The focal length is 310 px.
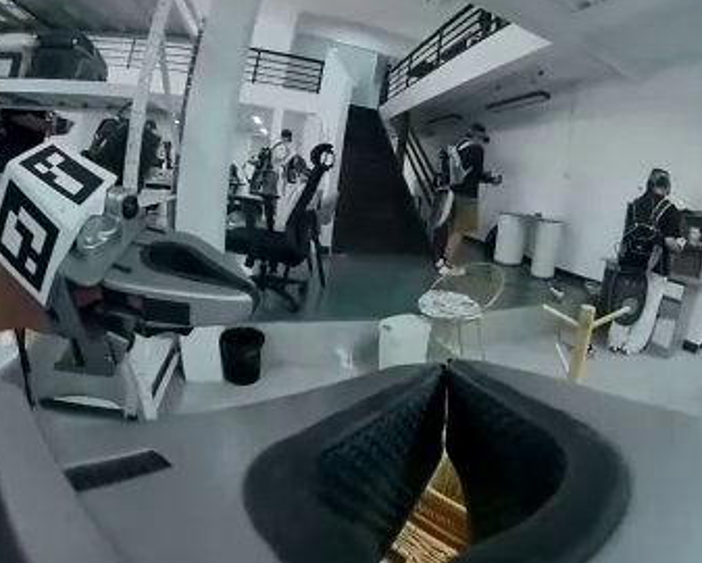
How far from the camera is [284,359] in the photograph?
2.187m

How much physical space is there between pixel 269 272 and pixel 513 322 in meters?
2.000

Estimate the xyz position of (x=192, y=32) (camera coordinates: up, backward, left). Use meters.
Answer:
(1.217, -1.346, 0.939)

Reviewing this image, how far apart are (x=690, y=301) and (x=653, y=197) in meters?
1.107

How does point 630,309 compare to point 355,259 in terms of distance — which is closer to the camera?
point 630,309

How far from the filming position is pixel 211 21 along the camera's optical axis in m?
1.300

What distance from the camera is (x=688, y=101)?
144.3 cm

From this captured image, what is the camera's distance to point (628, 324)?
195.4 cm

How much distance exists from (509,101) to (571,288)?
8.409ft

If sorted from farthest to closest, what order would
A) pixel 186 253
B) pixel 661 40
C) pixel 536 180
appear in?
1. pixel 536 180
2. pixel 661 40
3. pixel 186 253

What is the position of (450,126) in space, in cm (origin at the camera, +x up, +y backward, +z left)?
(294.0, -526.2, -180.5)

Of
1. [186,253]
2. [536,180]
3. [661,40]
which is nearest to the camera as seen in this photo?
[186,253]

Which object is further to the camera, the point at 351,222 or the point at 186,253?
the point at 351,222

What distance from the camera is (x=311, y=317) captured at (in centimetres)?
220.3

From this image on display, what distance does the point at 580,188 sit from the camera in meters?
2.892

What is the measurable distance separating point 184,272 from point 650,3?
8.940ft

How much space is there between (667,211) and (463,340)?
6.348ft

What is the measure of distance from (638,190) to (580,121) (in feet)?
3.991

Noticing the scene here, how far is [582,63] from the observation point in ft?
7.198

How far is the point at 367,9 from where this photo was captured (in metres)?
5.192

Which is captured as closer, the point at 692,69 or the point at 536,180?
the point at 692,69

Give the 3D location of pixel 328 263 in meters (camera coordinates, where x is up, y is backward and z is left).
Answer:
(0.181, -3.400, 0.242)

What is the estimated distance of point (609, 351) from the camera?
83.94 inches
